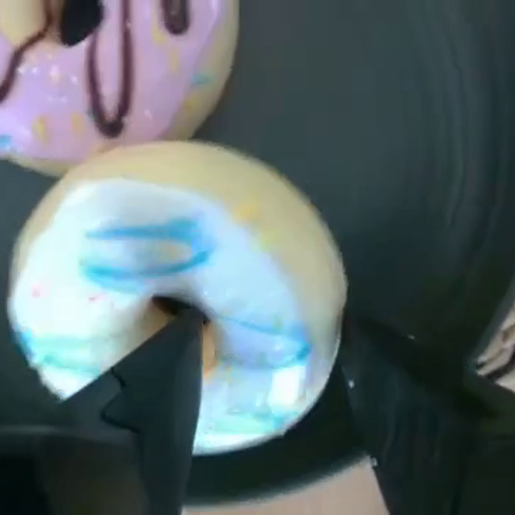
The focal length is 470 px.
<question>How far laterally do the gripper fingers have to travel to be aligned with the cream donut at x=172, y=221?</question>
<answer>Left: 2.4cm</answer>
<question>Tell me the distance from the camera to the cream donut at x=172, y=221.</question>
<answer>9.2cm</answer>
